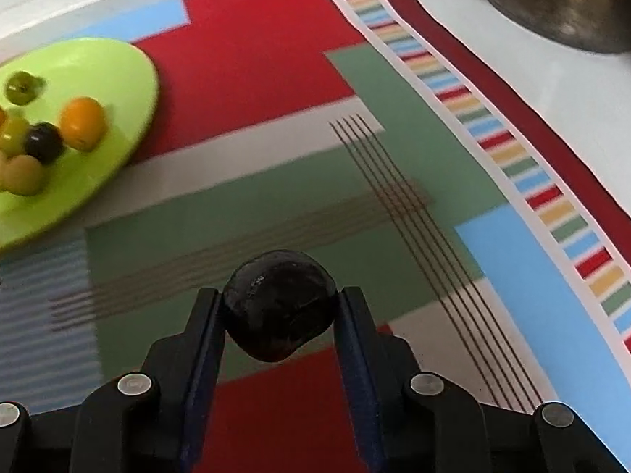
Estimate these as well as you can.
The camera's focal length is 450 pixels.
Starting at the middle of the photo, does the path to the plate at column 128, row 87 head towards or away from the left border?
towards
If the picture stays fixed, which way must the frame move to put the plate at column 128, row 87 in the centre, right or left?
left
